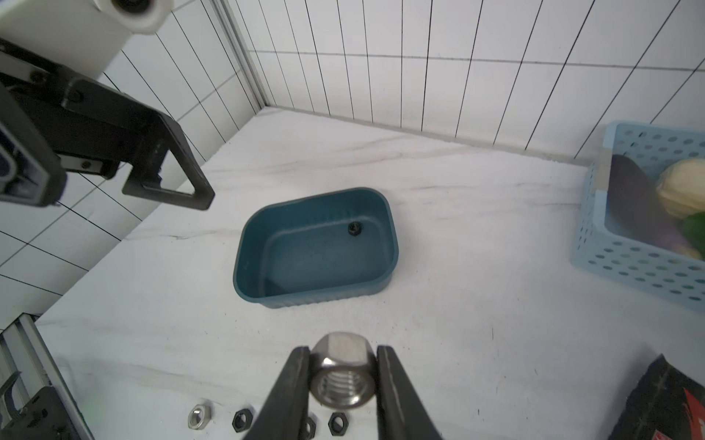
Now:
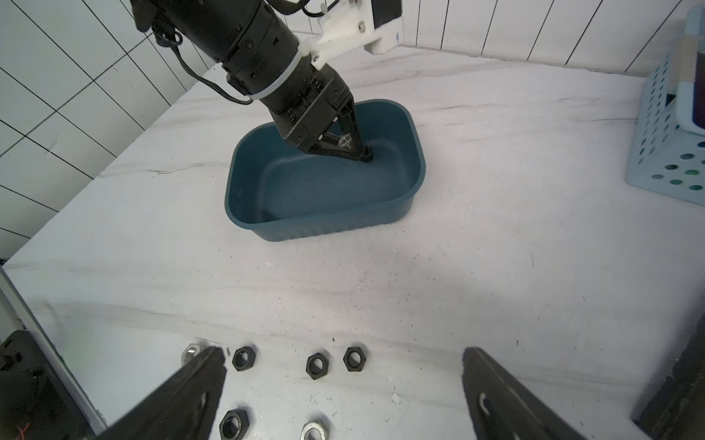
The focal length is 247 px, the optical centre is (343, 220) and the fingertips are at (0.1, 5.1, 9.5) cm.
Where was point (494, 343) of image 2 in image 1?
[458, 412]
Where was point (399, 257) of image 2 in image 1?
[380, 326]
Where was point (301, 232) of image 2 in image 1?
[296, 302]
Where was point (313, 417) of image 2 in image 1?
out of view
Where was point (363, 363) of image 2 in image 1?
[346, 427]
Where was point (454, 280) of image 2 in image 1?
[426, 350]
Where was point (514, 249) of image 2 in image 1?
[477, 322]
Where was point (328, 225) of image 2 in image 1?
[319, 297]
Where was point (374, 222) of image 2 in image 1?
[359, 294]
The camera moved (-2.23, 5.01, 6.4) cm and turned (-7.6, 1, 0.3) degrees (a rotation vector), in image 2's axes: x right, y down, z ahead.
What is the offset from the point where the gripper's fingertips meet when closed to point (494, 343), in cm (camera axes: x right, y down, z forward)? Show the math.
In image 1: (458, 412)
Lens distortion: small
Corrected for the turn = (458, 412) rotated by (7.6, -1, -0.3) degrees = (444, 362)
Disparity in x = 444 − 494 = -50 px
Pixels from centre = 444 − 343 = 101 px
Depth = (focal length × move right − pixels from centre × move ahead) / disparity = (247 × (-2.23) − 101 × 6.4) / (-50) = (-550.81 − 646.4) / (-50) = -1197.21 / (-50) = 23.9 cm
Right of the camera ≈ 14.7 cm
Down from the camera ≈ 11.2 cm
Offset = (right, down, depth) − fingertips = (14.7, 11.2, 23.9) − (0.1, 5.1, 9.5) = (14.6, 6.1, 14.4) cm
Between the fingers? no
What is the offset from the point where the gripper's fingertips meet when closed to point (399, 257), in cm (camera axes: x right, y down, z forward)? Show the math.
In image 1: (380, 326)
Lens distortion: small, but non-square pixels can throw off triangulation
Depth ≈ 30.0 cm
Right of the camera ≈ 6.9 cm
Down from the camera ≈ 4.2 cm
Offset = (right, down, depth) − fingertips = (6.9, 4.2, 30.0) − (0.1, 5.1, 9.5) = (6.8, -0.9, 20.5) cm
Between the fingers? no
